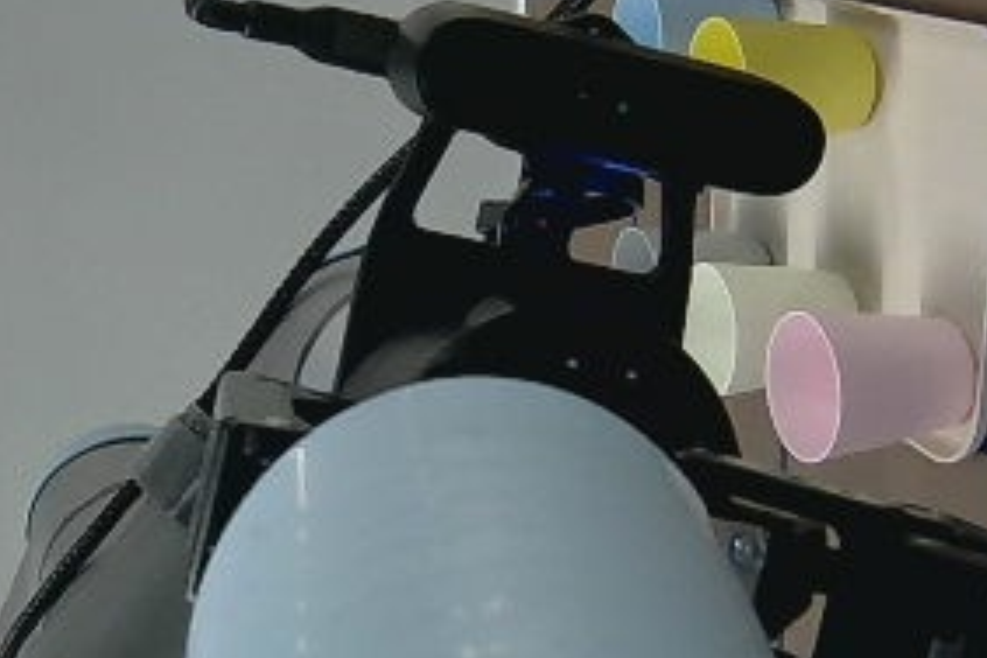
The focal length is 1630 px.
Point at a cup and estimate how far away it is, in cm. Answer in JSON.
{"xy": [852, 383], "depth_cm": 78.8}
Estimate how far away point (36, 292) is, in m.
2.12
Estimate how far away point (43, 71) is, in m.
2.07
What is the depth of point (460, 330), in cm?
31.9
